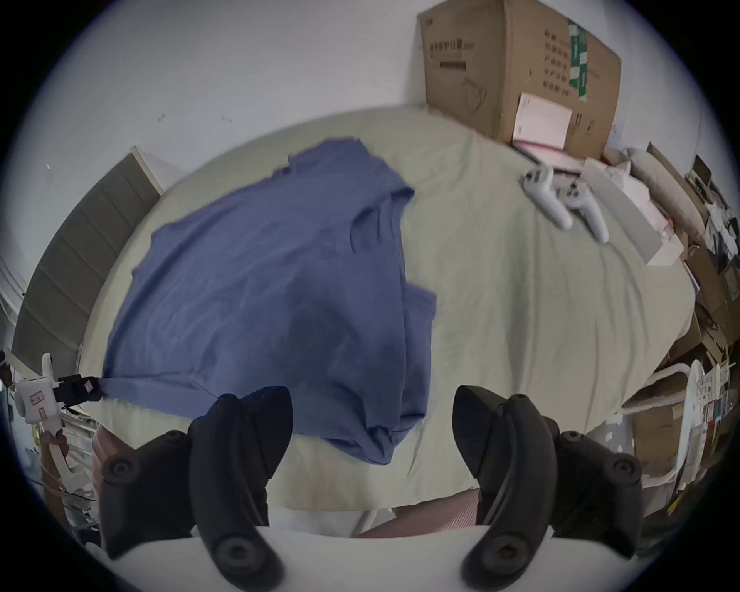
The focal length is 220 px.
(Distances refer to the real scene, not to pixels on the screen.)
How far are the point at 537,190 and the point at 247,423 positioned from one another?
429mm

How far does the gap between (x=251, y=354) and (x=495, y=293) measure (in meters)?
0.249

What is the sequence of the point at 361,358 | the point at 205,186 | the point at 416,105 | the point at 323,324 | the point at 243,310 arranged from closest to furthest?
the point at 361,358, the point at 323,324, the point at 243,310, the point at 205,186, the point at 416,105

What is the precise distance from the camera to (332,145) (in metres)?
0.449

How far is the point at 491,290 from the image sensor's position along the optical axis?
19.7 cm

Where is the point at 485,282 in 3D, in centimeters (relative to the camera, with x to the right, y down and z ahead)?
(11.7, -1.4, 20.3)

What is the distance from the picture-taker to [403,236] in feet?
0.820

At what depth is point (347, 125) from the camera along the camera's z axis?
0.569 metres

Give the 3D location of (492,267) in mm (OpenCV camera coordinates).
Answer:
(132, -31, 211)

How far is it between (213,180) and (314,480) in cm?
80.8

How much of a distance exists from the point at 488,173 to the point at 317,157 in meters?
0.367

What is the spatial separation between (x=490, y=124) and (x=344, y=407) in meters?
0.701

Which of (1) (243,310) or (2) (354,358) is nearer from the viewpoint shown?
(2) (354,358)

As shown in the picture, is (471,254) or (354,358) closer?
(354,358)

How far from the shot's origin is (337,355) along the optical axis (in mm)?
180

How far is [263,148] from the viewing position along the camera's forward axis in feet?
1.945

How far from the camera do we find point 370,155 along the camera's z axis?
0.393m

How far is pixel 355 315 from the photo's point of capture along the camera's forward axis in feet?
0.640

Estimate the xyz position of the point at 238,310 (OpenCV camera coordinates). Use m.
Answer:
(-0.152, 0.017, 0.224)

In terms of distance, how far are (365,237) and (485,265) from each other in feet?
0.462

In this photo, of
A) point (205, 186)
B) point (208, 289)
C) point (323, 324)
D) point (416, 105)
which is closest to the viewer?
point (323, 324)

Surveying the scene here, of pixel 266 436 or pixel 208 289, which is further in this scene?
pixel 208 289

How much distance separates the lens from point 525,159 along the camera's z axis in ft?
1.174
